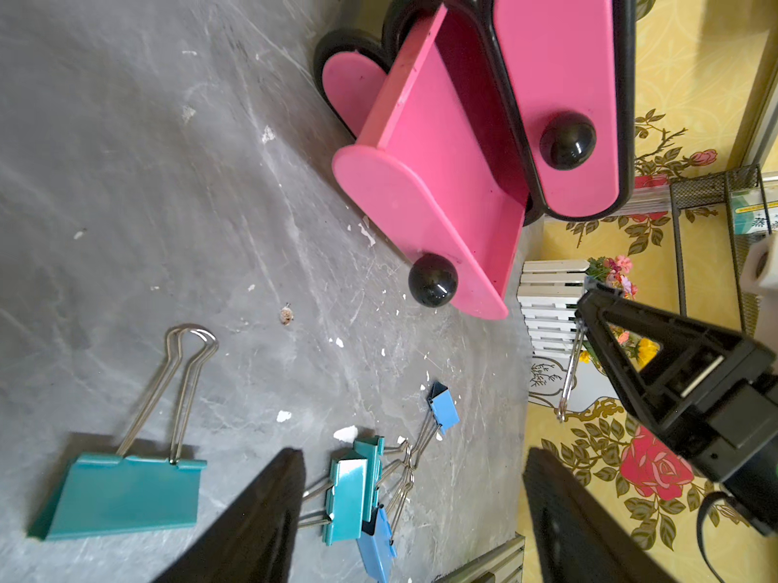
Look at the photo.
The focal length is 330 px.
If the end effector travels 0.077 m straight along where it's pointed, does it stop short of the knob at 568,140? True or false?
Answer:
true
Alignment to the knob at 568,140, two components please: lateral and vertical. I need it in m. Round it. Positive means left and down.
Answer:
-0.09, -0.07
